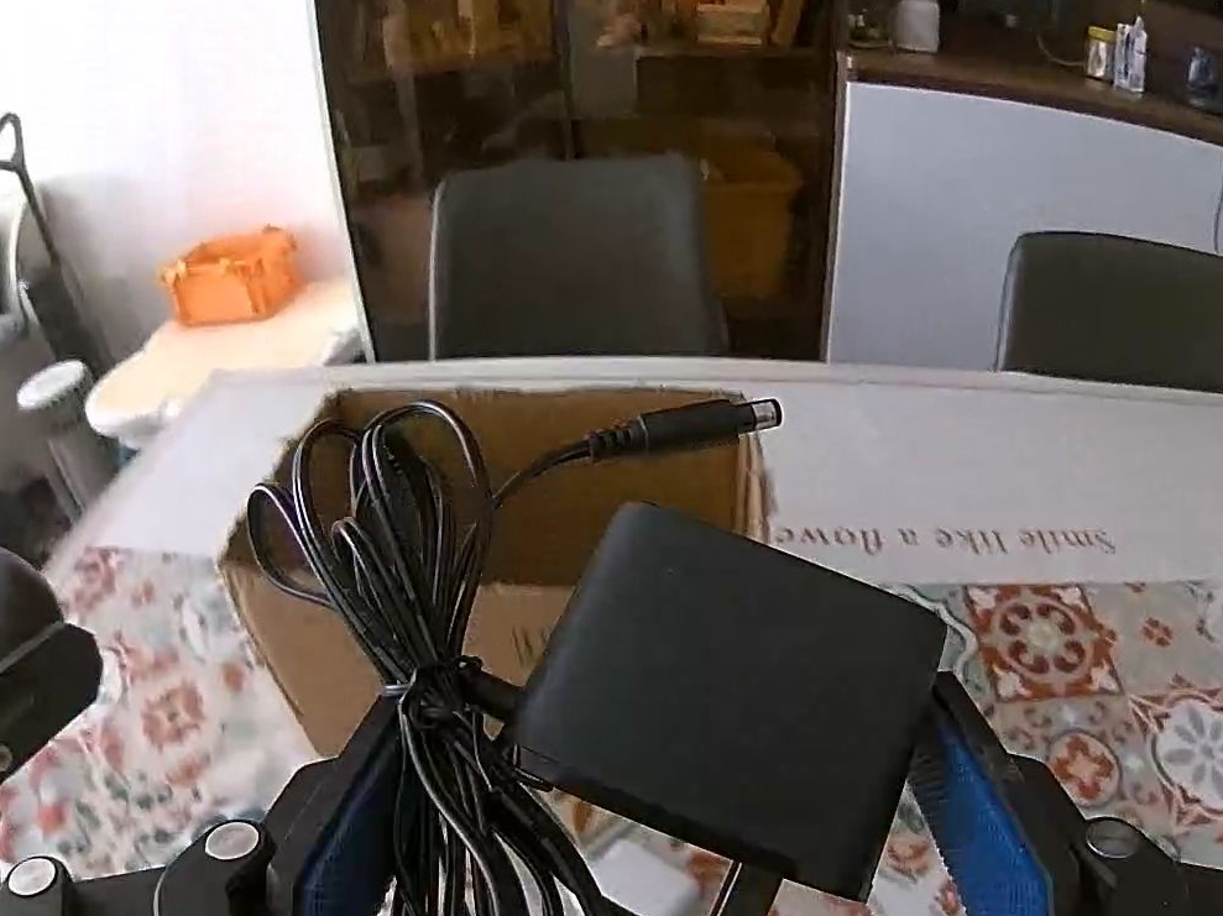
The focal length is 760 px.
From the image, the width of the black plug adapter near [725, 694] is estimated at 5.1 centimetres.
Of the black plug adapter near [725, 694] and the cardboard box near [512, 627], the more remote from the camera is the cardboard box.
